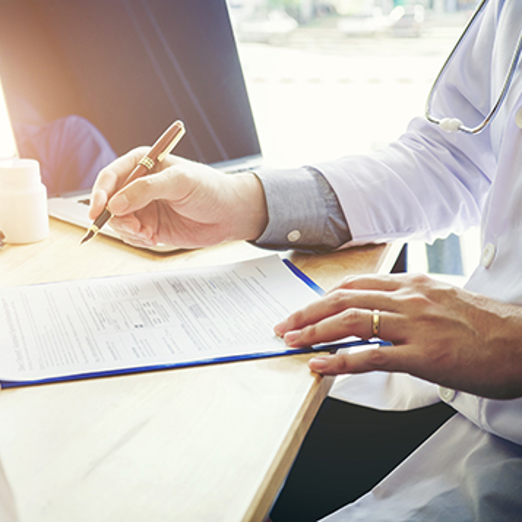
**How much distance separates the camera from the white paper form? Use a full sentence.**
The distance from the camera to the white paper form is 66.0 cm.

**Is the white bottle at 21,202 in excess of 100 cm from the lens?**
no

**Depth ordering question: the surface at 249,372 in front of the gray shirt cuff relative to the camera?**
yes

**What is the Euclidean distance between the white bottle at 21,202 and the white paper form at 127,319? Use a full sentence.**
Going straight from the white bottle at 21,202 to the white paper form at 127,319 covers 20.9 cm.

**Guess how far the pen is from the lens. Use a full sentence.**
The distance between the lens and the pen is 76.7 cm.

**I want to know how far the pen at 144,168 is from the gray shirt cuff at 301,211. Use a full sentence.**
The distance of the pen at 144,168 from the gray shirt cuff at 301,211 is about 15.0 cm.

**Which lies at the greater depth: the surface at 420,180 or the surface at 190,358? Use a full sentence.**
Comparing the surface at 190,358 and the surface at 420,180, the more distant object is the surface at 420,180.

